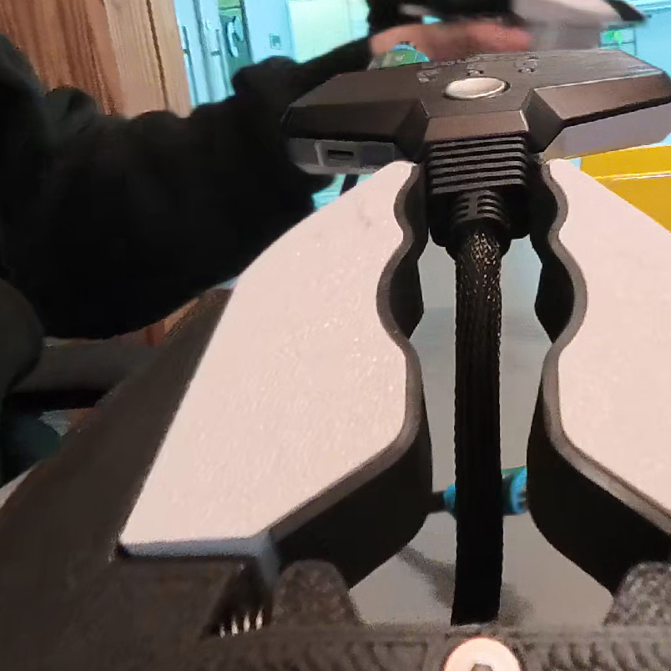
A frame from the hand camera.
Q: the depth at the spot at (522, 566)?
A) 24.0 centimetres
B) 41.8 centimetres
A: A) 24.0 centimetres
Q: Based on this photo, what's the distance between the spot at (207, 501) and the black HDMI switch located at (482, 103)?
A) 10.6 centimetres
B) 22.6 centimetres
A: A) 10.6 centimetres
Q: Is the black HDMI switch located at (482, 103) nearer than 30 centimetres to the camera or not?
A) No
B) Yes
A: B) Yes
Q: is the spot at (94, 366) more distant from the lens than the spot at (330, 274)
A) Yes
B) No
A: A) Yes
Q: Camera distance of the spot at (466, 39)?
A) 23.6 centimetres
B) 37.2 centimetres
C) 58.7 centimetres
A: B) 37.2 centimetres
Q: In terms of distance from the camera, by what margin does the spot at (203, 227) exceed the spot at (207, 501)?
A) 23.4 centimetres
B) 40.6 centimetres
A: B) 40.6 centimetres
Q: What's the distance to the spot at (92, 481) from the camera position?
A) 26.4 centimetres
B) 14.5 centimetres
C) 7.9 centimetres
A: C) 7.9 centimetres
